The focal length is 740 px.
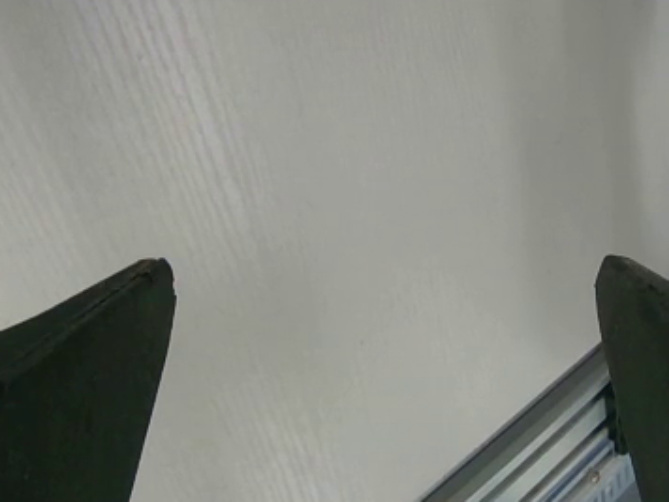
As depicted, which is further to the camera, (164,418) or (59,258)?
(164,418)

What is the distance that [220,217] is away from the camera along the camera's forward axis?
0.319m

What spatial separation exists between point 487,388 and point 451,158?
16.0 centimetres

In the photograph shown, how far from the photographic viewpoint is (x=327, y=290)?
0.367 meters

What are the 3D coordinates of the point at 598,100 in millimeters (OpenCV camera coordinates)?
(172, -97, 460)

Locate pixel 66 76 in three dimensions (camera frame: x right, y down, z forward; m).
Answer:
(-0.096, -0.063, 0.264)

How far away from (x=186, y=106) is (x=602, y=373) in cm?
39.9

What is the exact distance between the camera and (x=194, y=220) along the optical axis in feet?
1.022

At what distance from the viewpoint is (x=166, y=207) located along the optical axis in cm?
30.2

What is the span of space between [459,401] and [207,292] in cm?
19.9

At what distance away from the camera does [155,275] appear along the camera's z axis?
0.141 metres

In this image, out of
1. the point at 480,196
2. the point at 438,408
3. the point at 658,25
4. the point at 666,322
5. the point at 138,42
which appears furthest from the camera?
the point at 658,25

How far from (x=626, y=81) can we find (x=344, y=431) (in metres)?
0.292

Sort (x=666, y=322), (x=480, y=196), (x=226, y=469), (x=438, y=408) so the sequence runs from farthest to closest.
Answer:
(x=438, y=408)
(x=480, y=196)
(x=226, y=469)
(x=666, y=322)

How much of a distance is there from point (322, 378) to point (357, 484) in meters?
0.077

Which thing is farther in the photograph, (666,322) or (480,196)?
(480,196)

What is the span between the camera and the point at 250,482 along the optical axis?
372mm

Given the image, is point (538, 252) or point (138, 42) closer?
point (138, 42)

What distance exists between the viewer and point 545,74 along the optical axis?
42.2 centimetres

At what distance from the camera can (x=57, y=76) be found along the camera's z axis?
26.2 centimetres

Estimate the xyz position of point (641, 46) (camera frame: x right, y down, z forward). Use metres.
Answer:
(0.208, -0.138, 0.474)

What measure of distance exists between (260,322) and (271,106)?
100 mm

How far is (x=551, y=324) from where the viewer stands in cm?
49.4
